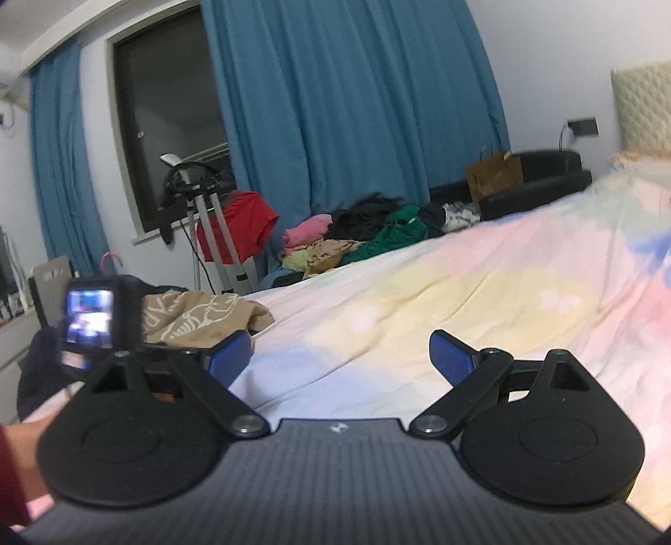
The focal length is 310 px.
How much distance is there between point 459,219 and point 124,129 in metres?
2.022

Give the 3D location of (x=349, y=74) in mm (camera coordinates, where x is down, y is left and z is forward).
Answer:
(-989, -45, 1470)

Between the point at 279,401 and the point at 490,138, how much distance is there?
1907 mm

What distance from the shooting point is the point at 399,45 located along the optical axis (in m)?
1.481

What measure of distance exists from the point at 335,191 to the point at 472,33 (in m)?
1.412

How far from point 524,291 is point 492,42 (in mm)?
1839

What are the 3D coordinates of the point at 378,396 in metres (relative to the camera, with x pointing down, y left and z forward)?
(0.148, -0.040, 0.311)

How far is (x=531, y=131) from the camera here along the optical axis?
4.772 feet

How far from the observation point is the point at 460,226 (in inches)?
50.84

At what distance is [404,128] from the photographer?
5.191 ft

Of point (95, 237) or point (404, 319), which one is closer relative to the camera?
point (404, 319)

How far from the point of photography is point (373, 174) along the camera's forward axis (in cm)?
159.5

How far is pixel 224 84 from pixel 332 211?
0.892m

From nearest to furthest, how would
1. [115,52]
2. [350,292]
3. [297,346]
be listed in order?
[297,346]
[350,292]
[115,52]

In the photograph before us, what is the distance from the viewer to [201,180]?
110.5cm

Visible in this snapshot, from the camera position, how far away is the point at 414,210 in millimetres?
1305

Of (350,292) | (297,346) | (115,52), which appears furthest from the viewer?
(115,52)

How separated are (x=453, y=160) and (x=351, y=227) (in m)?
0.802

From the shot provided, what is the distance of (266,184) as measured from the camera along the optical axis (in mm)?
1486

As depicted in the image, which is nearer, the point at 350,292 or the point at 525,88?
the point at 350,292

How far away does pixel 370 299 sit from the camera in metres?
0.471

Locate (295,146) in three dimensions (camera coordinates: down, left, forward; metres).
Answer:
(-0.563, 0.229, 1.489)
